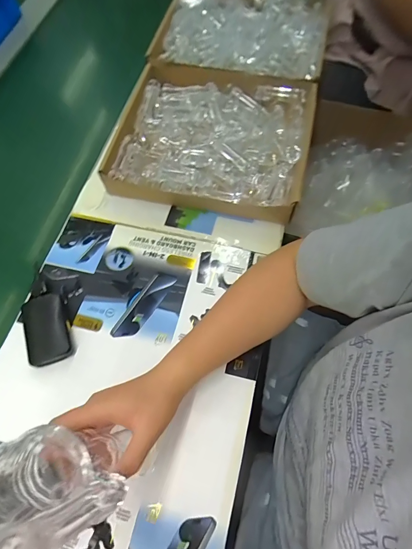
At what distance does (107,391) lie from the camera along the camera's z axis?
1.069 feet

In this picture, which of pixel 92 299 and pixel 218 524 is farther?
pixel 92 299

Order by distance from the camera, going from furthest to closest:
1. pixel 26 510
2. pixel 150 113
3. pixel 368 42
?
pixel 368 42 > pixel 150 113 > pixel 26 510

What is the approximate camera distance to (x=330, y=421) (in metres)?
0.319

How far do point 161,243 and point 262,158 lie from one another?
0.211m

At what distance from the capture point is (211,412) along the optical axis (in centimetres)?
40.0

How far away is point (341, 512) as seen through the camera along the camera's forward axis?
0.271 metres

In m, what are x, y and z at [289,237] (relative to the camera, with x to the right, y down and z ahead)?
(0.158, -0.071, 0.623)

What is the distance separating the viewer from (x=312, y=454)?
331 mm

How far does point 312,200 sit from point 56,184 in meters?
0.964

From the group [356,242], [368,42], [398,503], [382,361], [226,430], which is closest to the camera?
[398,503]

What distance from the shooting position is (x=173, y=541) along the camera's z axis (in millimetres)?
347

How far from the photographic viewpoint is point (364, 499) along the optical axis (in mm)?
252

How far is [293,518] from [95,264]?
444 mm

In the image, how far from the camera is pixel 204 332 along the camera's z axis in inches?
15.17

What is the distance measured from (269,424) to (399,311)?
380 millimetres

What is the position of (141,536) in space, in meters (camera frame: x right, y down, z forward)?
(-0.068, 0.276, 0.348)

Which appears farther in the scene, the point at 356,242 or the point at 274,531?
the point at 274,531

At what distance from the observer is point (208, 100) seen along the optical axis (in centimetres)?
58.5

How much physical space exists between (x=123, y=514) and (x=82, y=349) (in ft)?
0.640

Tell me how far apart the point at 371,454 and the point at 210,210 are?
1.209ft

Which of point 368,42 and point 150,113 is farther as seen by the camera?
point 368,42

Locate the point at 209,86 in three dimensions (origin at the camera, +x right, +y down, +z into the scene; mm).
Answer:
(6, -326, 572)
